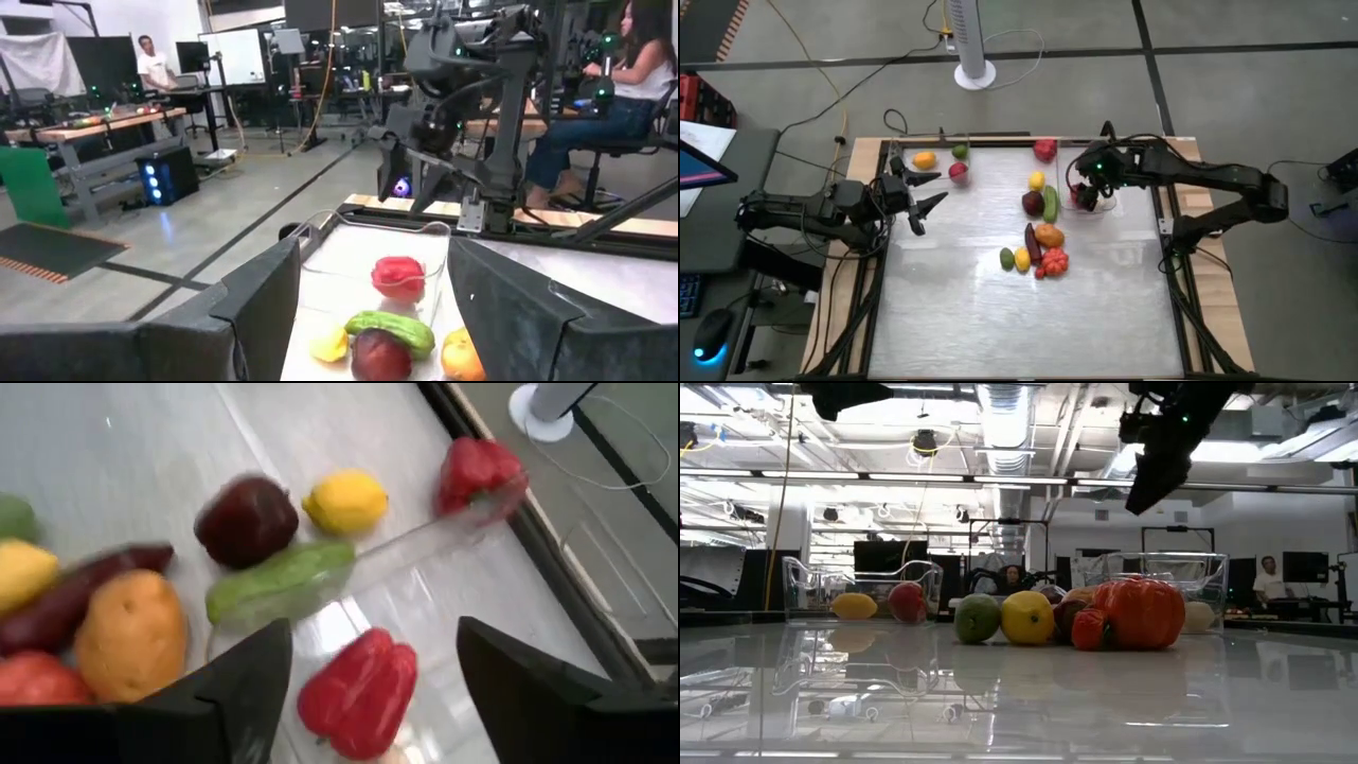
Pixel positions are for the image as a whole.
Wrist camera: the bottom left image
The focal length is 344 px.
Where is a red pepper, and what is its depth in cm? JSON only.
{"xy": [360, 690], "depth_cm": 22.0}
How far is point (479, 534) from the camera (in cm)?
33.3
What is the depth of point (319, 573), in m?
0.26
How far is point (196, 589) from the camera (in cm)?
28.7
